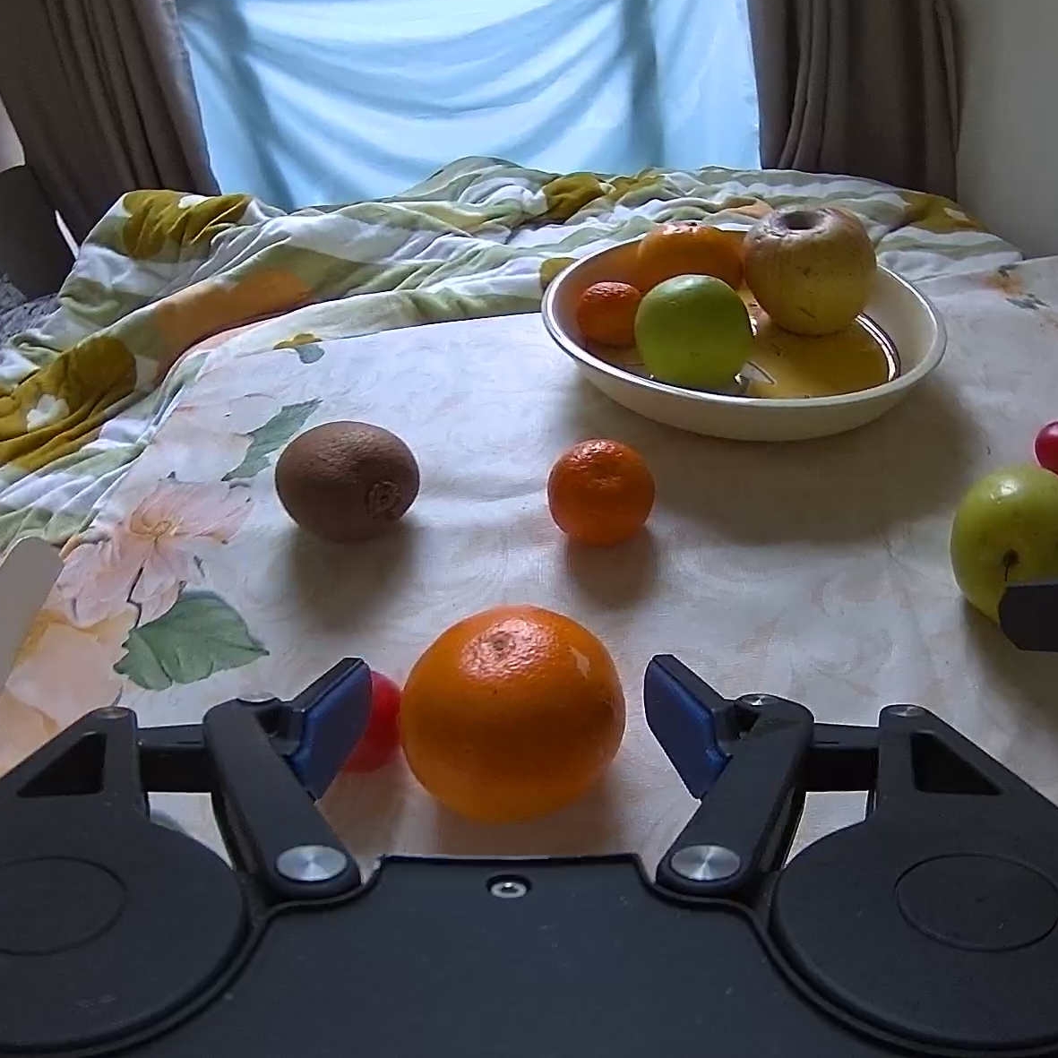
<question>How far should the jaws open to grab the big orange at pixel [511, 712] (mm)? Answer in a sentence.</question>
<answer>The big orange at pixel [511, 712] has a width of 52 millimetres.</answer>
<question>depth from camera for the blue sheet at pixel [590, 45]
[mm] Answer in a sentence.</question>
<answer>The distance from the camera to the blue sheet at pixel [590, 45] is 1209 millimetres.</answer>
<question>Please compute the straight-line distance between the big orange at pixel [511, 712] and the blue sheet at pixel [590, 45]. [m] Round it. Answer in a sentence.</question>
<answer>distance from the big orange at pixel [511, 712] to the blue sheet at pixel [590, 45] is roughly 1.54 metres</answer>
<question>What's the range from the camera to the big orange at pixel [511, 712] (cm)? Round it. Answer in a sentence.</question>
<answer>Relative to the camera, the big orange at pixel [511, 712] sits at a depth of 14 centimetres.</answer>
